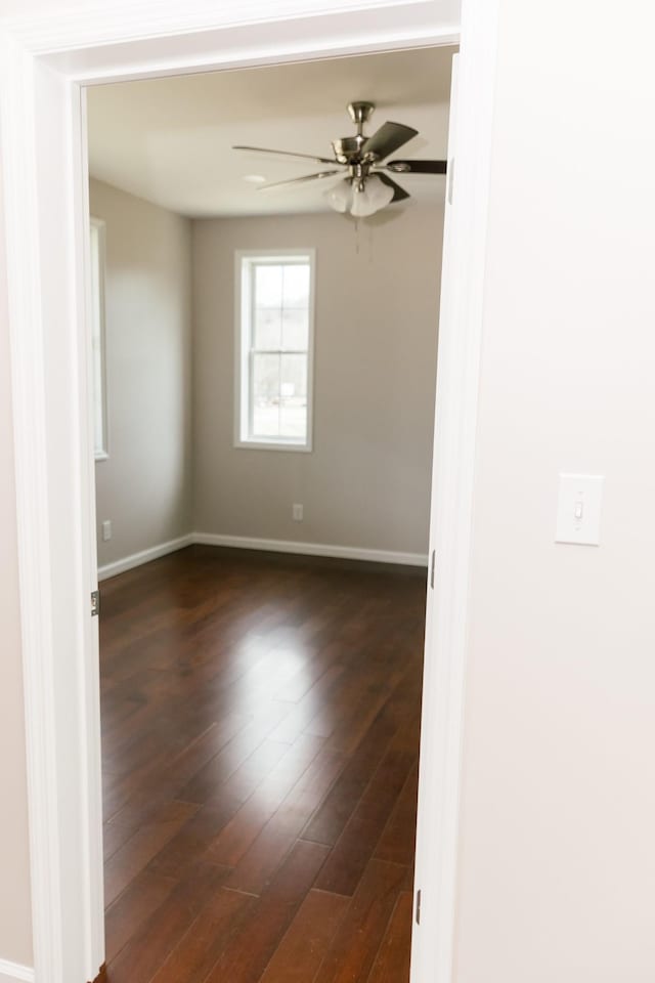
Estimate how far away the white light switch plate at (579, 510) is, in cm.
127.7
